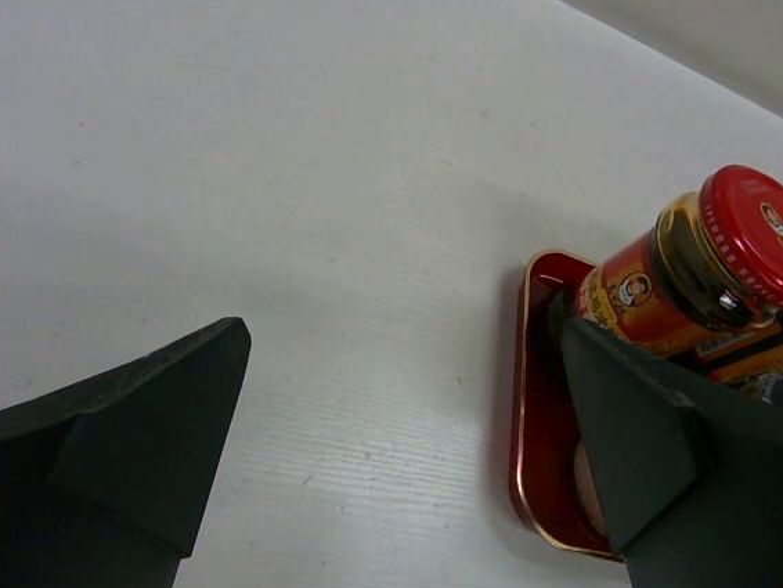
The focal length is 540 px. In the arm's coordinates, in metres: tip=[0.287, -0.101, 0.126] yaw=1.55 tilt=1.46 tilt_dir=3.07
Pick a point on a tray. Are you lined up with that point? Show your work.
Tray: at (527, 415)
Going straight down, the gripper lands at: (299, 437)
Gap right in the image ≈ 0.117 m
Gap up in the image ≈ 0.022 m
Image right, in the arm's axes = (cos(yaw), sin(yaw)) = (cos(1.55), sin(1.55)) = (0.021, 1.000)
Image up, in the arm's axes = (-sin(yaw), cos(yaw)) = (-1.000, 0.021)
Move = gap right × image right + gap up × image up = 0.117 × (0.021, 1.000) + 0.022 × (-1.000, 0.021) = (-0.020, 0.117) m
New position = tip + move = (0.287, -0.101) + (-0.020, 0.117) = (0.267, 0.016) m
Distance to move = √((-0.020)² + 0.117²) = 0.119 m
Lined up (within 0.02 m)? 0.119 ≥ 0.02, so no
